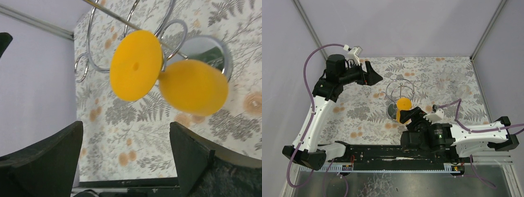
Which is the more faraway one, pixel (117,87) or pixel (51,67)? Tell me briefly.
Pixel (51,67) is further away.
Which is the more faraway one, pixel (196,35) or pixel (188,141)? Tell me briefly.
Pixel (196,35) is further away.
Which is the more faraway one, pixel (73,75) or pixel (250,96)? Tell me briefly.
Pixel (73,75) is further away.
Pixel (59,98) — depth? Answer in cm. Tell me briefly.
Close to 81.2 cm.
Q: distance between pixel (196,35) and pixel (188,141)? Answer in cm. Tell me briefly.
Around 36.5 cm.
If you measured straight from pixel (59,98) to pixel (51,67) with a ruler, what would you get? Answer in cm. Tell me briefly.
15.3 cm or so.
